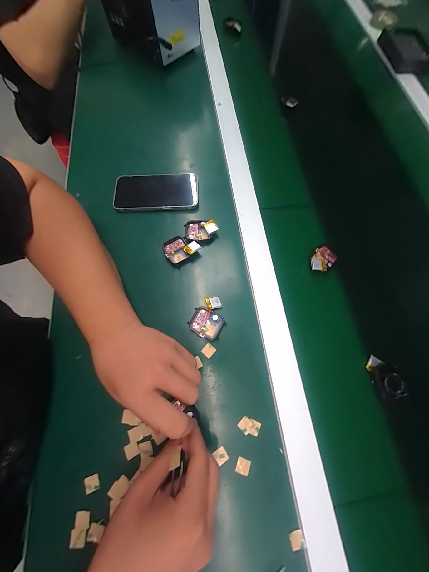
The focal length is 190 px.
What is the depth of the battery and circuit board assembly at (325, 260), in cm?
29.3
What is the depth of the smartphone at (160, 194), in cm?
32.8
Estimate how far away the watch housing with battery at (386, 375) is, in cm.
25.1
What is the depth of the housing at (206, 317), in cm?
26.7
